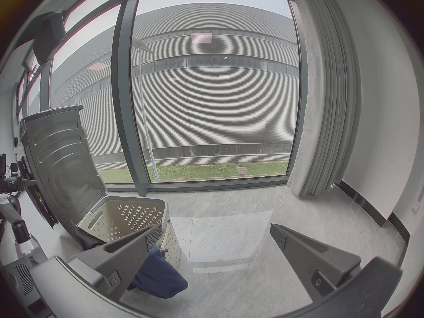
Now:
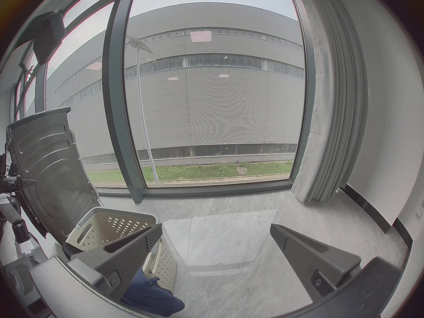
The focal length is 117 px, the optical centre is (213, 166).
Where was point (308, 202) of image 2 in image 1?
[302, 195]
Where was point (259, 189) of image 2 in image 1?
[257, 184]
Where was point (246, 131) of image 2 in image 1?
[243, 130]
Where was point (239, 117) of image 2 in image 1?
[237, 117]
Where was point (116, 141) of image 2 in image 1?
[124, 138]
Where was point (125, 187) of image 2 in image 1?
[131, 182]
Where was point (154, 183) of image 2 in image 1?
[156, 181]
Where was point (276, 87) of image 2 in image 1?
[272, 89]
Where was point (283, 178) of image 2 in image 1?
[280, 174]
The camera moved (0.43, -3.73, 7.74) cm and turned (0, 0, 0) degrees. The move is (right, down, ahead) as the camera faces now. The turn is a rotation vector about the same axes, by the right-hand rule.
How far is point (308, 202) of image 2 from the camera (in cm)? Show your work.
In image 1: (302, 195)
Lens distortion: too large to triangulate
Estimated depth ≈ 82.5 cm
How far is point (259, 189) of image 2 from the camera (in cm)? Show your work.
In image 1: (257, 184)
Lens distortion: small
Without the rotation = (257, 184) rotated by (0, 0, 0) degrees = (257, 184)
Parallax in y = 184 - 189 = -5 px, too small to triangulate
Estimated depth ≈ 100.3 cm
